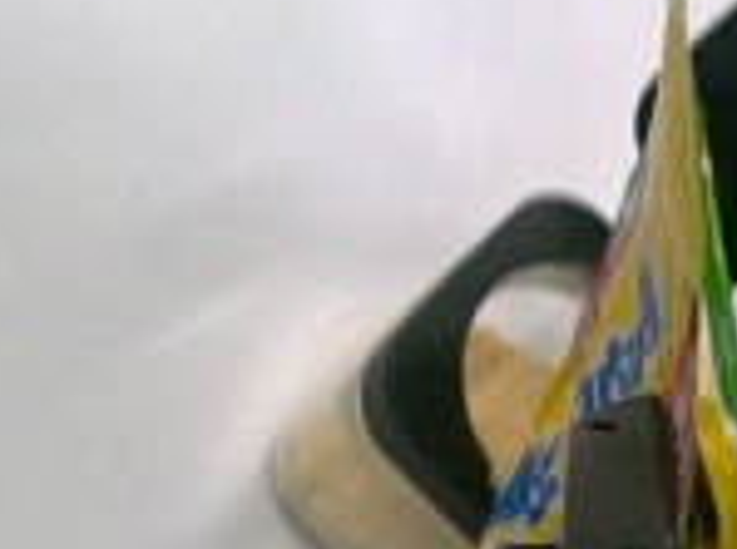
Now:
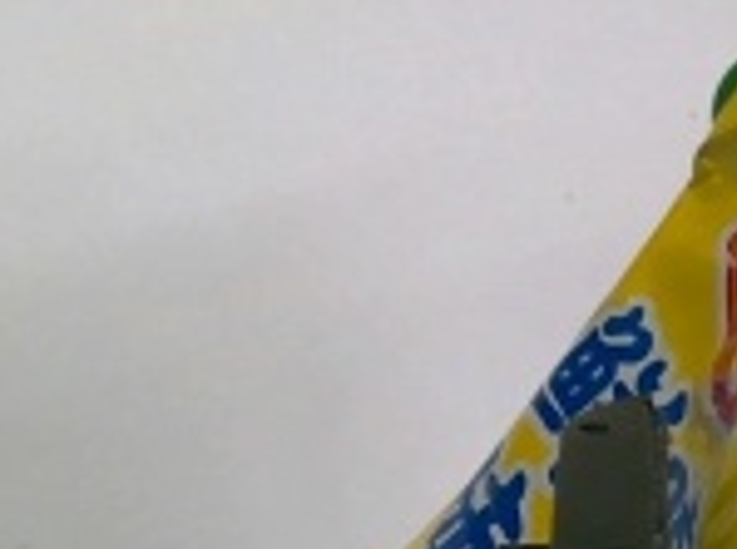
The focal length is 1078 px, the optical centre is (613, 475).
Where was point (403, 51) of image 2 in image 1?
out of view
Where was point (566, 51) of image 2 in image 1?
out of view
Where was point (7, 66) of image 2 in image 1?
out of view
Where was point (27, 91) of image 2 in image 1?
out of view
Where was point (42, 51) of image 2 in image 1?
out of view
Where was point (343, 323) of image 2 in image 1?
out of view
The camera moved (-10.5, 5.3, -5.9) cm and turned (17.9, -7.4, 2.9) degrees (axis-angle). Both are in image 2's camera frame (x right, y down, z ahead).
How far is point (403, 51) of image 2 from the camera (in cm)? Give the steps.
Match in image 1: out of view, so can't triangulate
Estimated depth ≈ 36.6 cm
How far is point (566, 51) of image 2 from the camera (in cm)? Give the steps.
Match in image 1: out of view, so can't triangulate
Estimated depth ≈ 40.5 cm
